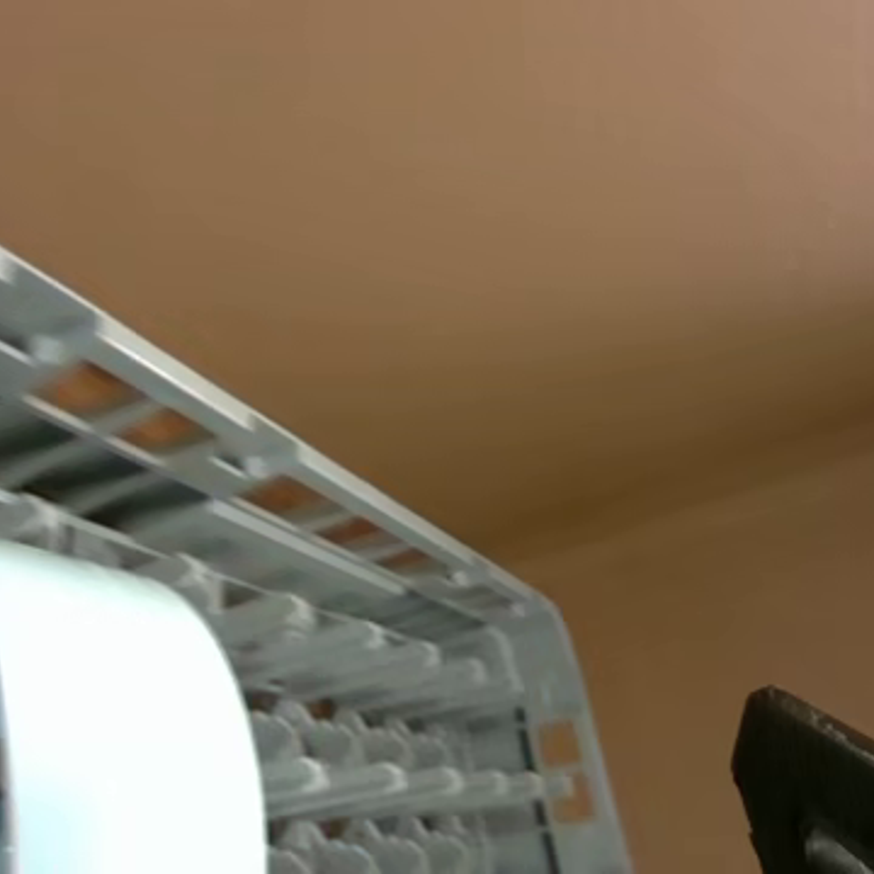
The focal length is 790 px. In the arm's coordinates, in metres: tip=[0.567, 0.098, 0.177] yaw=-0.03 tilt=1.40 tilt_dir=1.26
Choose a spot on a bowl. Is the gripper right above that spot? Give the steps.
Bowl: at (88, 714)
Spot straight below the gripper: (48, 809)
Offset right in the picture ≈ 0.002 m
Offset up in the picture ≈ 0.015 m
Picture right, in the arm's axes = (cos(yaw), sin(yaw)) = (cos(-0.03), sin(-0.03)) = (1.000, -0.030)
Picture up, in the arm's axes = (-sin(yaw), cos(yaw)) = (0.030, 1.000)
Move = offset right * picture right + offset up * picture up = 0.002 * (1.000, -0.030) + 0.015 * (0.030, 1.000) = (0.002, 0.015) m
Target = tip + move = (0.567, 0.098) + (0.002, 0.015) = (0.569, 0.113) m
Distance to move = sqrt(0.002^2 + 0.015^2) = 0.015 m
Lined up (within 0.02 m)? 0.015 < 0.02, so yes
